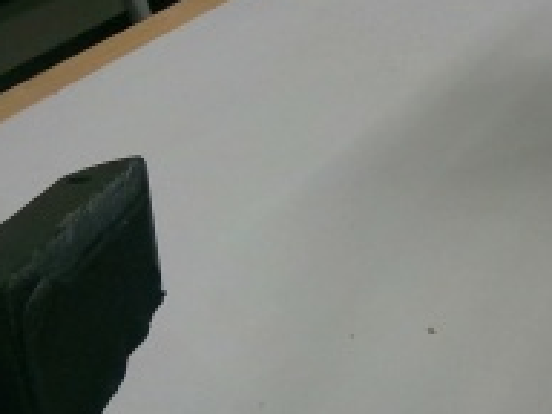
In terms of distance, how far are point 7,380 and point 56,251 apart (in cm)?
1.5

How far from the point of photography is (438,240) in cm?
24.8

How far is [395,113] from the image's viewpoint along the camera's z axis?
0.332 meters

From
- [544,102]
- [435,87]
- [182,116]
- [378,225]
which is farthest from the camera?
[182,116]

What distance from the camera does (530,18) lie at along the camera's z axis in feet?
1.257

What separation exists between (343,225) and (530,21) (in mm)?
214

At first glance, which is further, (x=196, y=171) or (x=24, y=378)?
(x=196, y=171)

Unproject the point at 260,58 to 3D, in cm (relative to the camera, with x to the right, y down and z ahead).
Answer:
(-0.9, -9.8, 42.3)

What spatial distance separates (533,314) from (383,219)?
79 millimetres

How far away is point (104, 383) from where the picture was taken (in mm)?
85

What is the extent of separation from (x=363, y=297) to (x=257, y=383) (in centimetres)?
5.1

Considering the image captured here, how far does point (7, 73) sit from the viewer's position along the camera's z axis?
177.5cm

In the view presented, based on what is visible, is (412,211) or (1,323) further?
(412,211)

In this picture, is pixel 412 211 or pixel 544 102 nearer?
pixel 412 211

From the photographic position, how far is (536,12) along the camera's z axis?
0.388 meters

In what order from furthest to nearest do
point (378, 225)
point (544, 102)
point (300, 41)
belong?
1. point (300, 41)
2. point (544, 102)
3. point (378, 225)

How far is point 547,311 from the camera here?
0.206 metres

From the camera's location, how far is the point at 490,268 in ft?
0.750

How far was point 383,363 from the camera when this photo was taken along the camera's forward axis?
0.681ft

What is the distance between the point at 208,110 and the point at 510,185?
19.0 centimetres

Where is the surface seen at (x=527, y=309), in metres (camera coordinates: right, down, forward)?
(0.089, 0.036, 0.209)

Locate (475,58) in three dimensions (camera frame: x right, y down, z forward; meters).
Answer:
(0.119, -0.088, 0.359)
